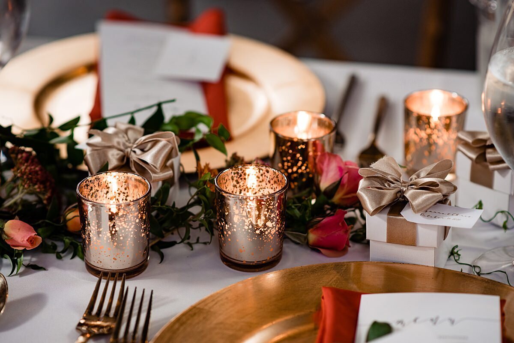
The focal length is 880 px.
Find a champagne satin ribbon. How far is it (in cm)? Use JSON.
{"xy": [398, 189], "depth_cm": 61.5}
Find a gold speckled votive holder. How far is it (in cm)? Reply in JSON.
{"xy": [115, 222], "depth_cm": 59.6}
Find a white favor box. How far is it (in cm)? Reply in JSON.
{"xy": [407, 254], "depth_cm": 62.0}
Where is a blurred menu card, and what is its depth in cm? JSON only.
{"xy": [139, 72], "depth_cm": 91.6}
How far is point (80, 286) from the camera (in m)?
0.61
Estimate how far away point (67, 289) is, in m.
0.61
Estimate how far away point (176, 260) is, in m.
0.65
